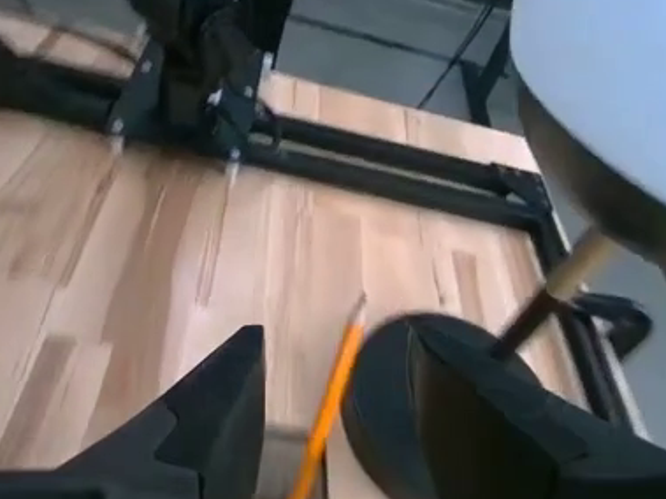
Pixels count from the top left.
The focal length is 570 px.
> Compute the norm of the vector from the spot at pixel (491, 37) to the spot at pixel (651, 83). [millimeters] Digits only.
3237
> Find the depth of the spot at pixel (491, 37). [millimeters] Digits only.
3153
> Tell me how far it is between the spot at pixel (540, 445) and the spot at pixel (108, 496). [millimeters] Digits only.
47
> How far from the camera would you say the spot at pixel (6, 176) is (millimeters)? Digits only.
448
> Out of the spot at pixel (48, 394) and the spot at pixel (540, 445), which is closer in?
spot at pixel (540, 445)
> What distance is the spot at pixel (95, 318) from the camera at (millimeters)? Digits only.
387
